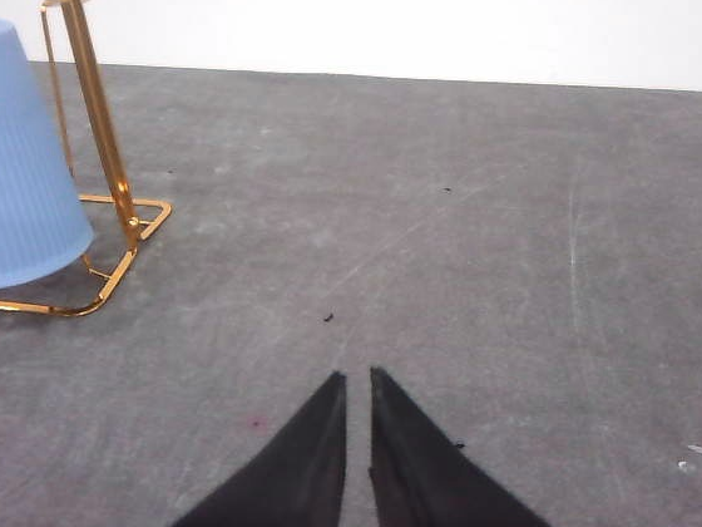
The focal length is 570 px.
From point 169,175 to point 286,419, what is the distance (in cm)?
27.2

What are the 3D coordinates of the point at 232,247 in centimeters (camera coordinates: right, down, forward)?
(-7.8, -1.0, 37.4)

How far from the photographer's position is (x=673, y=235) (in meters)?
0.391

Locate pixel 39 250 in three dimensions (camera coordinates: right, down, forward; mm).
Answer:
(-148, -6, 273)

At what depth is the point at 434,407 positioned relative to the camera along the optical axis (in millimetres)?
265

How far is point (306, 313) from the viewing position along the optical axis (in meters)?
0.320

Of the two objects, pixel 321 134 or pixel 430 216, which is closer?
pixel 430 216

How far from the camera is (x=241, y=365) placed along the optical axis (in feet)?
0.940

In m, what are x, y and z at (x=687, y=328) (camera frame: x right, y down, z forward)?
(0.185, 0.035, 0.312)

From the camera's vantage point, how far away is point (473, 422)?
25.8 cm

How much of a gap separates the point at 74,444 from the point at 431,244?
0.777ft

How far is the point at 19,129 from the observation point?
0.255 metres

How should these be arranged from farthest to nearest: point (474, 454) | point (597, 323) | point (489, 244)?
point (489, 244) → point (597, 323) → point (474, 454)

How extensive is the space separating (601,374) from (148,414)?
0.715 ft

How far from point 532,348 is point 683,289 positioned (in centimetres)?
11.7

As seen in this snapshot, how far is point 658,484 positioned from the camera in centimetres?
23.3

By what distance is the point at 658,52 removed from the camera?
0.633 m

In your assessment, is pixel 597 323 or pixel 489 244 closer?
pixel 597 323

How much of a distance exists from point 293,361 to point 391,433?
19.8 centimetres

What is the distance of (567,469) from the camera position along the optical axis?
9.38 inches

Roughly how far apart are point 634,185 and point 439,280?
0.219 m

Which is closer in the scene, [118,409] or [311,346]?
[118,409]

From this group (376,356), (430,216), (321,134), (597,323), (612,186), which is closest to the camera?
(376,356)
